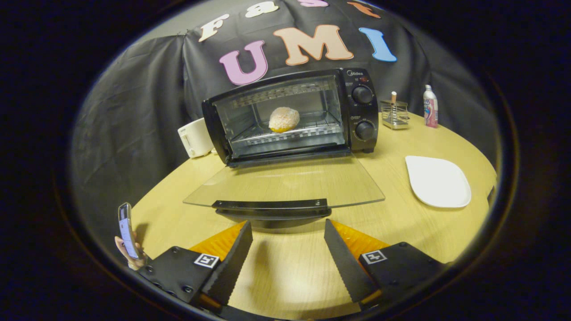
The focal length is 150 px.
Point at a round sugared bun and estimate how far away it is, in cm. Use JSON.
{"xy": [283, 119], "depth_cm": 26.4}
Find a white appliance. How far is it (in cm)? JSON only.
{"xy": [195, 138], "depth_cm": 49.2}
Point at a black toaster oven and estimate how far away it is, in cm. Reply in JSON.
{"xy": [357, 111], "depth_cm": 22.2}
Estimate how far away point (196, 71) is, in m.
0.61
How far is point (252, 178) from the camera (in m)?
0.30
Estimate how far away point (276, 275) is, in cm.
11.6
